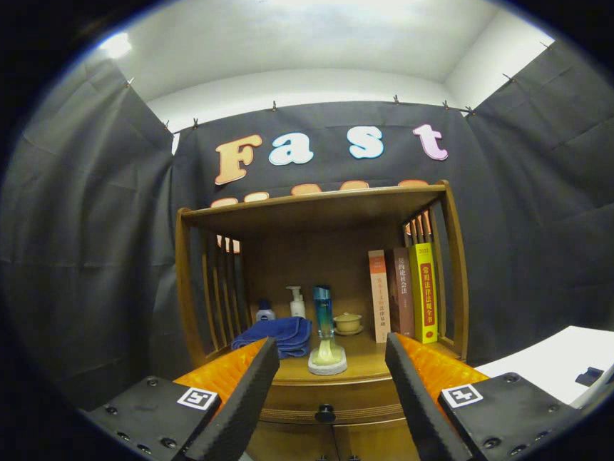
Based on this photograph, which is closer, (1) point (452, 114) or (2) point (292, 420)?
(2) point (292, 420)

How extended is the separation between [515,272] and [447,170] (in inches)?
32.07

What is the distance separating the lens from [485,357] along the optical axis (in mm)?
807

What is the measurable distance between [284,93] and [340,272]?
72.96 inches

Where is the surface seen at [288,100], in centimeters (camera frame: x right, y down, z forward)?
(-18.6, -126.5, 168.7)

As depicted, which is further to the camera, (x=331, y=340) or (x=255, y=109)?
(x=255, y=109)

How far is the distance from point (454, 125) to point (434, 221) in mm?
1448

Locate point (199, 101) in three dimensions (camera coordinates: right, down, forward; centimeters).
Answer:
(-113.7, -152.9, 185.8)

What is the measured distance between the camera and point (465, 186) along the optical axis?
3.729 ft

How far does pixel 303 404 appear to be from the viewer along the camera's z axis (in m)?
0.33

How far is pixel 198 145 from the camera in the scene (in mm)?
1541

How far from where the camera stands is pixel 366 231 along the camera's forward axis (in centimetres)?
78.7

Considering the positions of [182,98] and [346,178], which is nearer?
[346,178]

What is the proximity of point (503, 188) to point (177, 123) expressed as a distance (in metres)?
2.73

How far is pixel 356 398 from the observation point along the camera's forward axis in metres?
0.32

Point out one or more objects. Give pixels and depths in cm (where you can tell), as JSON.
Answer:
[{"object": "dark knob", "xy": [325, 413], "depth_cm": 29.9}, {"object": "blue towel", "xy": [277, 335]}, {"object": "wooden cabinet", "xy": [352, 364], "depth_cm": 41.7}]

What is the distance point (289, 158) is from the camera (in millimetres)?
1353

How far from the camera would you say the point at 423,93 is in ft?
5.22
